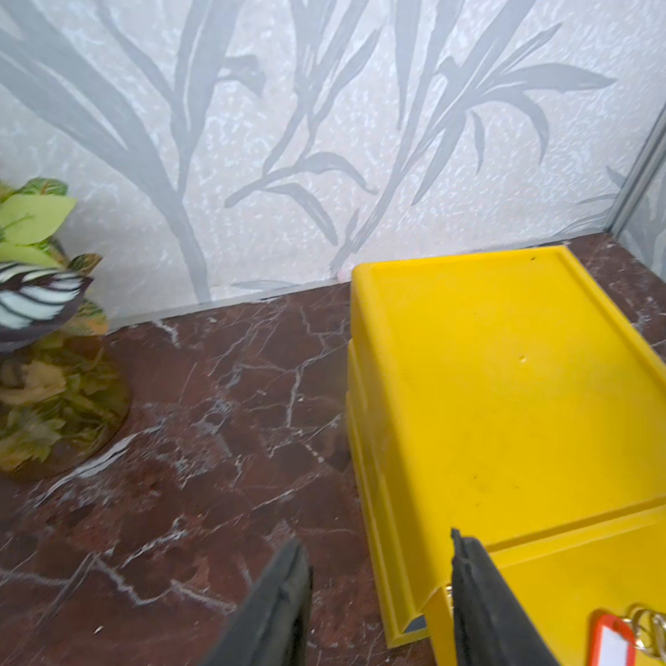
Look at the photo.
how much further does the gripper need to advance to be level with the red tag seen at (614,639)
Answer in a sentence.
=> The approach-axis offset between the TCP and the red tag seen at (614,639) is 5.6 centimetres.
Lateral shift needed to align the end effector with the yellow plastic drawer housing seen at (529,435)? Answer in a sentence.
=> The lateral move that lines the hand up with the yellow plastic drawer housing seen at (529,435) is 8.3 centimetres right.
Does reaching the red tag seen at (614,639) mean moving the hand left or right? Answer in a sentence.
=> Compared with the jaws, the red tag seen at (614,639) is off to the right.
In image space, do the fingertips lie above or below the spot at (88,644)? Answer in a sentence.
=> The fingertips appear above the spot at (88,644) in the picture.
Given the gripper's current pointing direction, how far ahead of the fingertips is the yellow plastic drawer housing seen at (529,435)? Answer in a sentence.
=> Along where the gripper points, the separation between its tips and the yellow plastic drawer housing seen at (529,435) is 10.7 centimetres.
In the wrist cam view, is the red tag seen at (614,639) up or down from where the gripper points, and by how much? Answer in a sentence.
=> On the wrist cam picture, the red tag seen at (614,639) is away from where the fingers aim, vertically, by 14.4 centimetres down.
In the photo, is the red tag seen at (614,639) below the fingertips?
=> Yes.
